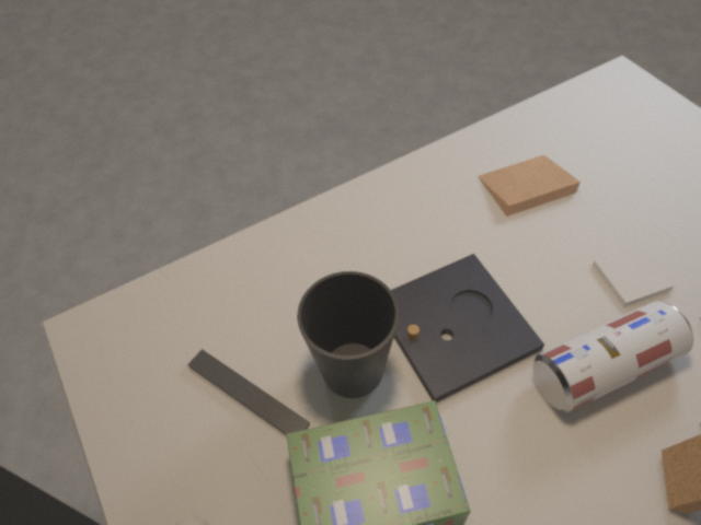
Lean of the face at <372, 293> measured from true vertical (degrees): 7
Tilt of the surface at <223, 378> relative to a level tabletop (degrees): 0
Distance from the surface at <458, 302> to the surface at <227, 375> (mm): 233
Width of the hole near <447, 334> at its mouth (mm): 12
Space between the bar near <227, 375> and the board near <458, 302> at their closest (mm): 107
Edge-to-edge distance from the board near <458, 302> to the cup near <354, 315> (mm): 20
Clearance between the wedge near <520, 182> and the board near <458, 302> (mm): 72
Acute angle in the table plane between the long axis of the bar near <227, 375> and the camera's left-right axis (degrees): 35
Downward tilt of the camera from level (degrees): 54
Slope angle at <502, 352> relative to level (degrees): 0
